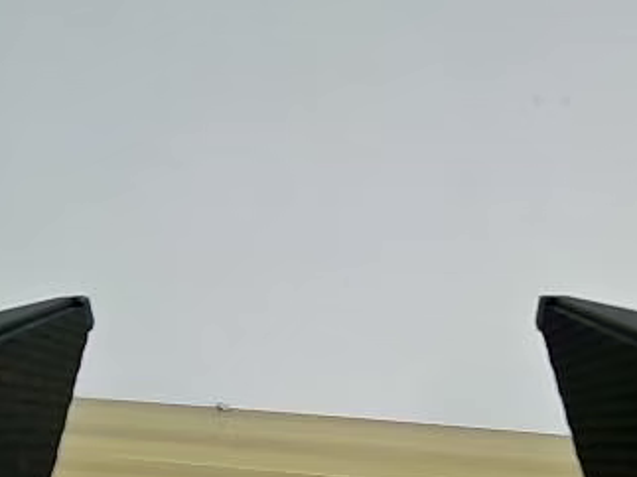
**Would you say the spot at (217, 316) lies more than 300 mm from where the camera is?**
Yes.

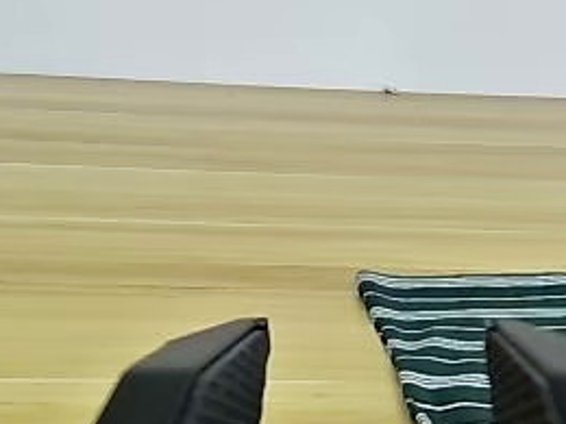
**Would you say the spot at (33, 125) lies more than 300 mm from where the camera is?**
Yes.

